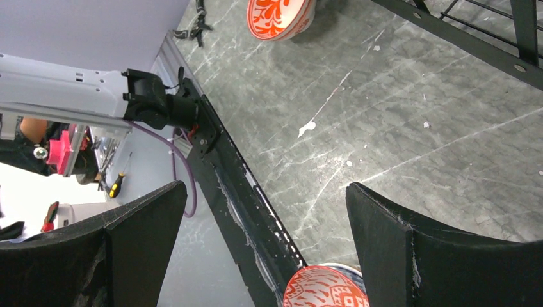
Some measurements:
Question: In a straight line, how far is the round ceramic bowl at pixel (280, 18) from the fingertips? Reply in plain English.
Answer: About 34.7 cm from the round ceramic bowl at pixel (280, 18).

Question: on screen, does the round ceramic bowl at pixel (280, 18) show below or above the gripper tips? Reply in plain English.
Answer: In the image, the round ceramic bowl at pixel (280, 18) is above the gripper tips.

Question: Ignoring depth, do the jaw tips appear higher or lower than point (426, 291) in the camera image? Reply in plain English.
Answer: In the camera image, the jaw tips appear higher than point (426, 291).

